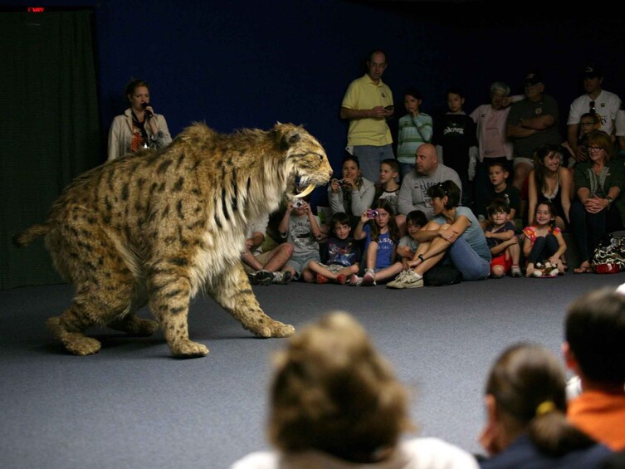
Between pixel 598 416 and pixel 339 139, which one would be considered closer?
pixel 598 416

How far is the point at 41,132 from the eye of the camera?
8443mm

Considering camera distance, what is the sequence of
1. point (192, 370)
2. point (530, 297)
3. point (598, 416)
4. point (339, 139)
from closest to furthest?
point (598, 416) < point (192, 370) < point (530, 297) < point (339, 139)

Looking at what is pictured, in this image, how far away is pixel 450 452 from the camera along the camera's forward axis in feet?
5.77

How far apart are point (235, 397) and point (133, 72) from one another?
526 cm

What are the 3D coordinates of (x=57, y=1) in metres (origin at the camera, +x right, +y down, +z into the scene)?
(-2.41, -2.21, 8.44)

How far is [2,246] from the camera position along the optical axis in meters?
8.29

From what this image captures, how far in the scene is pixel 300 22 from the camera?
9.89 meters

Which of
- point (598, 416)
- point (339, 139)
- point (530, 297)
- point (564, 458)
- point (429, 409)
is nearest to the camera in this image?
point (564, 458)

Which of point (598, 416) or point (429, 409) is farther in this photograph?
point (429, 409)

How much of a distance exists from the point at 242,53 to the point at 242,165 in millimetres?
4340

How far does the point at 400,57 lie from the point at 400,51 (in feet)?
0.23

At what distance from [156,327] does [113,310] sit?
0.67 m

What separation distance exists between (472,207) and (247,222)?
15.6ft

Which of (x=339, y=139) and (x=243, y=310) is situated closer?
(x=243, y=310)

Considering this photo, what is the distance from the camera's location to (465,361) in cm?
483

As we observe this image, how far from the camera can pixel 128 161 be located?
5612 mm

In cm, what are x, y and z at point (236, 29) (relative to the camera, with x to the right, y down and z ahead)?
(-81, -217, 941)

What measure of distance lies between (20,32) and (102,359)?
4236 millimetres

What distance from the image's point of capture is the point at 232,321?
637cm

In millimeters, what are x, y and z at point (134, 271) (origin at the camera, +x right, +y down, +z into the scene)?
(-1066, 218, 5323)

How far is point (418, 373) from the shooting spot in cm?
460

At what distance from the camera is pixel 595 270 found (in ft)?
27.1
